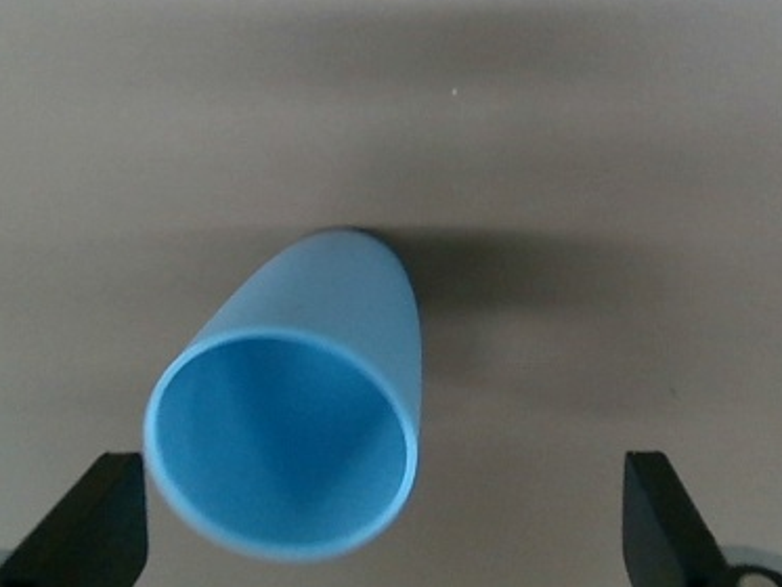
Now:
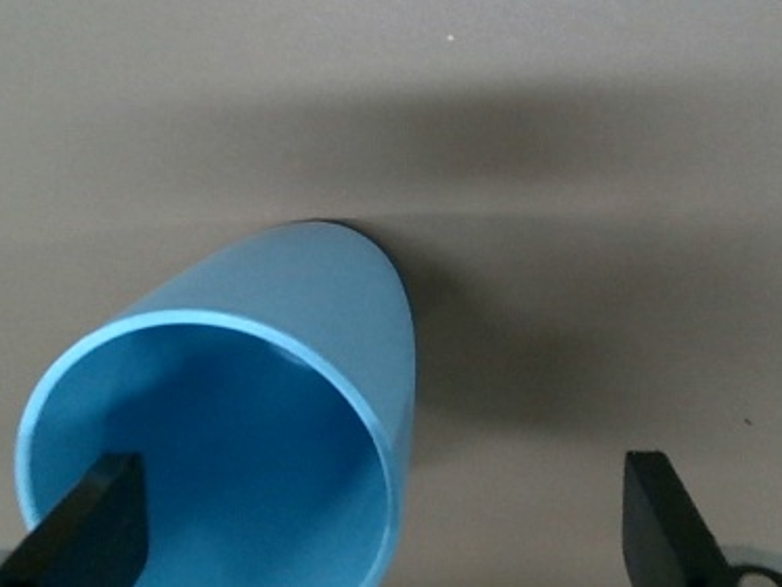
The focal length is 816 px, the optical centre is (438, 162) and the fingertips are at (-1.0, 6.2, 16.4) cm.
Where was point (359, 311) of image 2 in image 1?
[384, 307]
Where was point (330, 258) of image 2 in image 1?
[355, 267]
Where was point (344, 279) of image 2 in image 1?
[367, 286]
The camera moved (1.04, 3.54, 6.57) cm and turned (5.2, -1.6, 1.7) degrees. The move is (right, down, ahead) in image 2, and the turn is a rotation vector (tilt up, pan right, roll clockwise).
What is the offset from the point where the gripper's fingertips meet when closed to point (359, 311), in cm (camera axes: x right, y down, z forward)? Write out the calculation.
In image 1: (384, 307)
Lens distortion: small
Corrected for the turn = (384, 307) rotated by (-5.2, 1.6, -1.7) degrees = (412, 386)
Parallax in y = 386 − 311 = 75 px
Pixels from centre = 386 − 162 = 224 px
Depth = (focal length × move down − pixels from centre × move ahead) / parallax = (816 × 3.54 − 224 × 6.57) / 75 = (2888.64 − 1471.68) / 75 = 1416.96 / 75 = 18.9 cm
Right of the camera = (x − centre x) × depth / focal length = (359 − 438) × 18.9 / 816 = -1.8 cm
Down from the camera = (y − centre y) × depth / focal length = (311 − 162) × 18.9 / 816 = 3.5 cm
From the fingertips = (right, down, depth) − fingertips = (-1.8, 3.5, 18.9) − (-1.0, 6.2, 16.4) = (-0.8, -2.7, 2.5) cm
Would closing now pinch that exact spot? no
